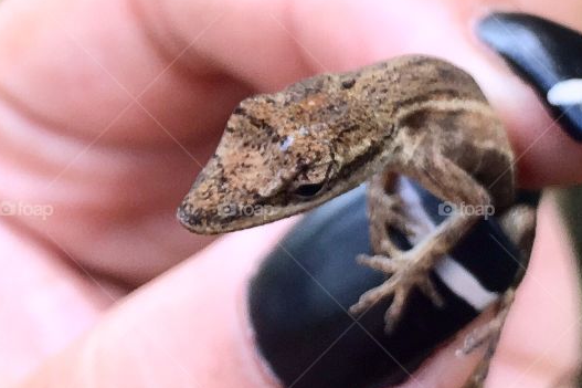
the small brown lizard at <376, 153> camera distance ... 9.3 cm
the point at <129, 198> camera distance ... 12.4 cm
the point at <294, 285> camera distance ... 8.5 cm
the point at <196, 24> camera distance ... 11.1 cm
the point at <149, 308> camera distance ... 9.1 cm
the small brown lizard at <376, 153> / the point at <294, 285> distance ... 1.3 cm
